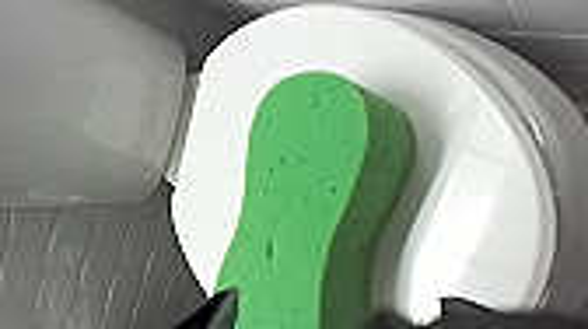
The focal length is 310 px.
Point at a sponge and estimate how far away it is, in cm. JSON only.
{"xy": [306, 201], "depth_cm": 21.8}
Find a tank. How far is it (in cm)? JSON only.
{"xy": [78, 96], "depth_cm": 47.4}
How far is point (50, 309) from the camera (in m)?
0.747
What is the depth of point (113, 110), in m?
0.510
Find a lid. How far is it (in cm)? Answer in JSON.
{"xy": [463, 176], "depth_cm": 19.0}
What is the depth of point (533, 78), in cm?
20.8
